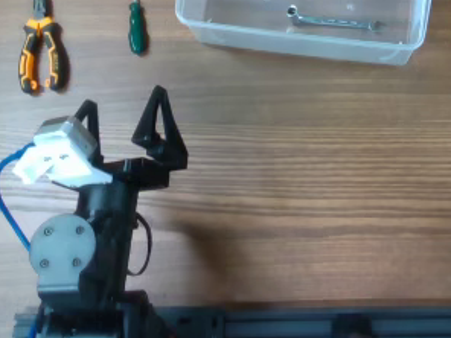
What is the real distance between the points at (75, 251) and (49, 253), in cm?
2.2
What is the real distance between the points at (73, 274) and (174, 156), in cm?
15.9
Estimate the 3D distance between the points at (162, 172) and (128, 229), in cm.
6.4
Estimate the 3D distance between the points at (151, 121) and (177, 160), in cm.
4.9
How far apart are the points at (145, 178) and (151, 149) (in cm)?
3.0
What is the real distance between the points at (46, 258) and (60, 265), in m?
0.01
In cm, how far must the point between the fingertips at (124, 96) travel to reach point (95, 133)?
5.8
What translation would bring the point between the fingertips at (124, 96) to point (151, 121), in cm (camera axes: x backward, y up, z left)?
6.4, -2.2, -4.5
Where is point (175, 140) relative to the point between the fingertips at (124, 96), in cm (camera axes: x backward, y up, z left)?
3.3, -4.5, -6.3
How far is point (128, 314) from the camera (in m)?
0.64
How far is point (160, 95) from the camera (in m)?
0.72
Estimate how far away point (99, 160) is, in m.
0.70
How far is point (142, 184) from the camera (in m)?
0.71
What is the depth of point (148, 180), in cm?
69.4
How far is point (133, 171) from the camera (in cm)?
66.8
